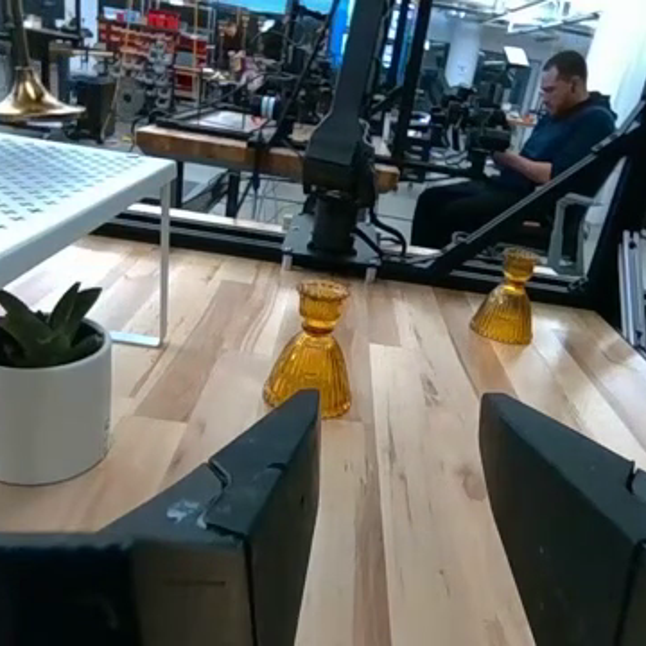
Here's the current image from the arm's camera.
### How much left-right adjustment before the fingers are lined up with the small potted plant located at 36,381?
A: 7.1 inches right B: 7.1 inches left
B

### The small potted plant located at 36,381 — how far ahead of the fingertips along the approach axis?
A: 13.2 inches B: 7.2 inches
B

